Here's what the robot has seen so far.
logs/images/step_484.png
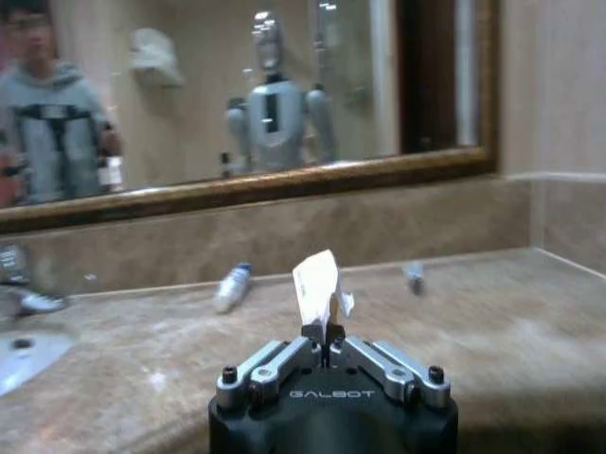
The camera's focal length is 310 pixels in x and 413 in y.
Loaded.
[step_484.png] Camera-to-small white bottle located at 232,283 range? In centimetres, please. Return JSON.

{"value_cm": 58.5}

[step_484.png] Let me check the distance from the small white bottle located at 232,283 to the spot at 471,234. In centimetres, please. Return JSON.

{"value_cm": 51.6}

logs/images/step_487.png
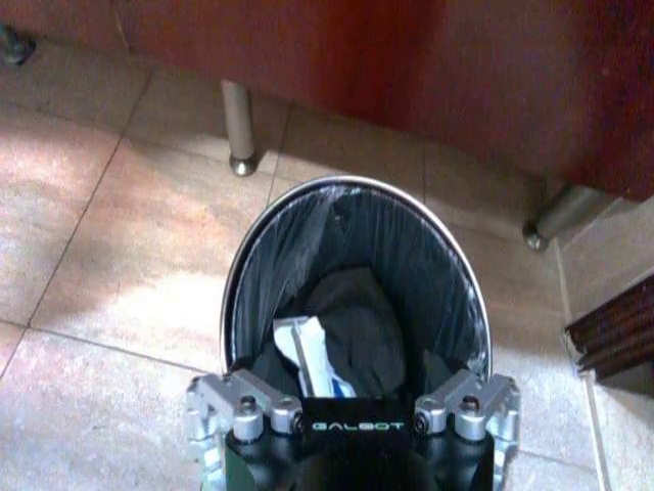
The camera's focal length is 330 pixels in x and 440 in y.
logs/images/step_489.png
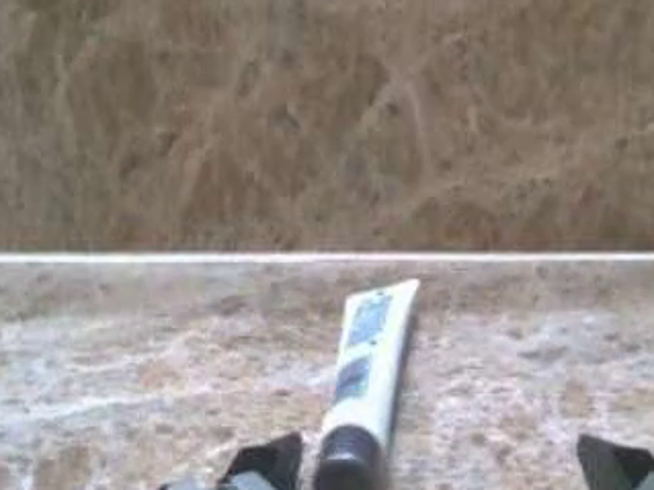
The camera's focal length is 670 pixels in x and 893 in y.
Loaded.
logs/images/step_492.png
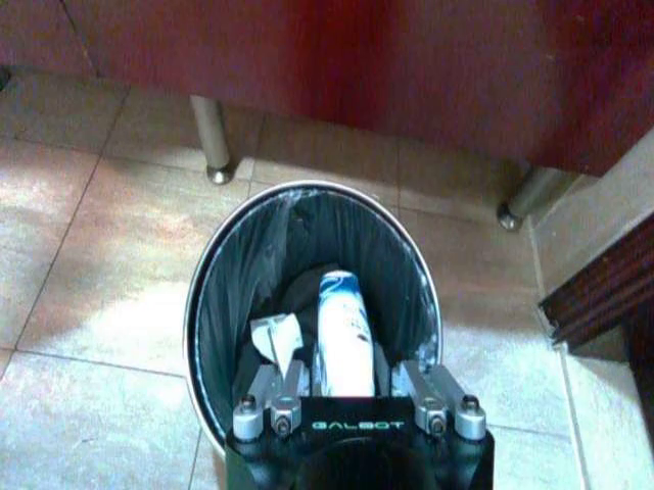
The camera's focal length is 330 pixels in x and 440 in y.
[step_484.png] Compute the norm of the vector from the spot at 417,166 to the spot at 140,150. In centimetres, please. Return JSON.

{"value_cm": 245.9}

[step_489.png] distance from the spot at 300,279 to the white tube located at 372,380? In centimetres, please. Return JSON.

{"value_cm": 10.8}

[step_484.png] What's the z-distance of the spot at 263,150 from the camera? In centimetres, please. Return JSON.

{"value_cm": 152.2}

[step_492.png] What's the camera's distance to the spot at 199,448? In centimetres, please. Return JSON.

{"value_cm": 51.0}

